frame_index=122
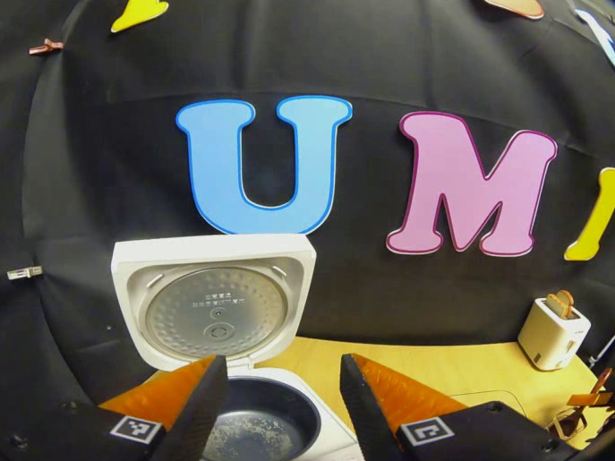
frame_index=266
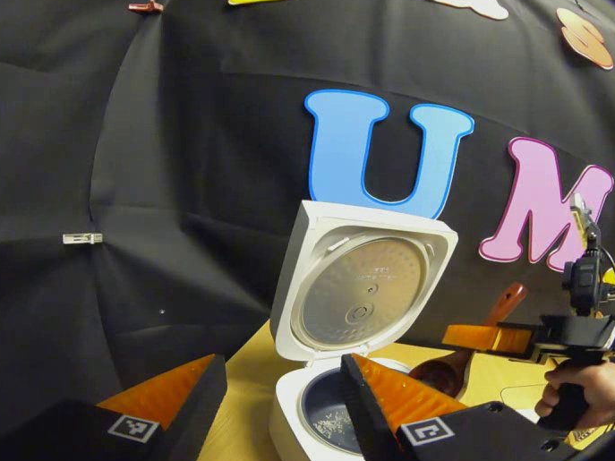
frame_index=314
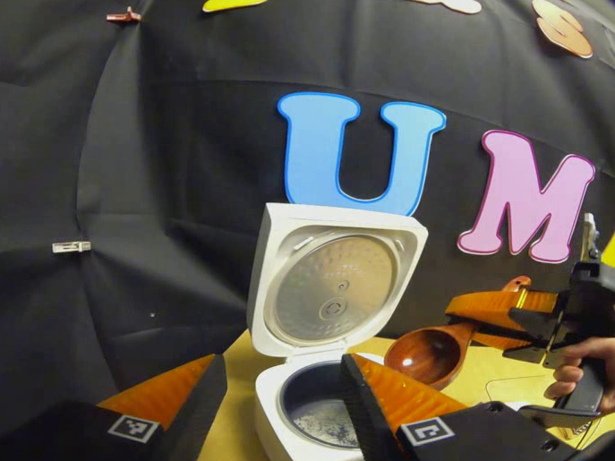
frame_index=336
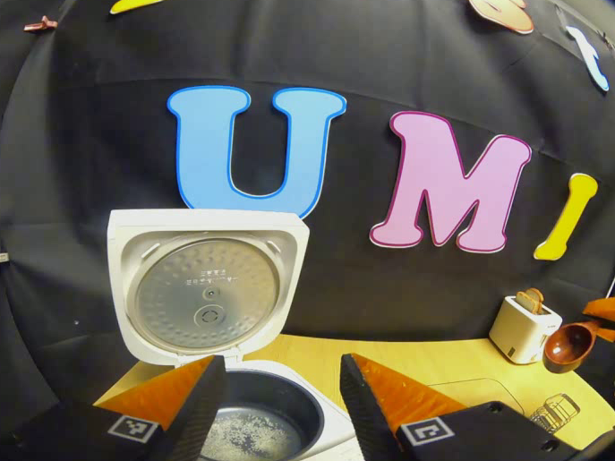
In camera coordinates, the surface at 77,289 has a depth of 0.559 meters.
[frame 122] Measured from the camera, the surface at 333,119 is 0.465 meters away.
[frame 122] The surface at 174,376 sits 0.109 meters from the camera.
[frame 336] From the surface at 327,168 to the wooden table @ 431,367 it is 0.603 meters.
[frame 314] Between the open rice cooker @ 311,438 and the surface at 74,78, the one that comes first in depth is the open rice cooker @ 311,438.
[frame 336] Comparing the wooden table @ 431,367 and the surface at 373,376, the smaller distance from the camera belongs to the surface at 373,376.
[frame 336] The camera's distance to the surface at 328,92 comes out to 0.461 meters.
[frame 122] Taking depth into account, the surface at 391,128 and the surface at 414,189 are 0.130 meters apart.
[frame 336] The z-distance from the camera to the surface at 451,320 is 0.654 meters.
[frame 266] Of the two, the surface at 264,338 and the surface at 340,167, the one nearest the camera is the surface at 340,167.
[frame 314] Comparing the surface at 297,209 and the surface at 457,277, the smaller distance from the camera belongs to the surface at 297,209.
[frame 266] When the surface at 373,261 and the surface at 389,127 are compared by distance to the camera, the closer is the surface at 373,261.
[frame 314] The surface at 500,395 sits 0.470 meters from the camera.
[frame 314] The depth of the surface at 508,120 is 0.452 meters.
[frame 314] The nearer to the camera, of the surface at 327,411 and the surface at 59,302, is the surface at 327,411.
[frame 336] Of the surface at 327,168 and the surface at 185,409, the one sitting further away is the surface at 327,168.
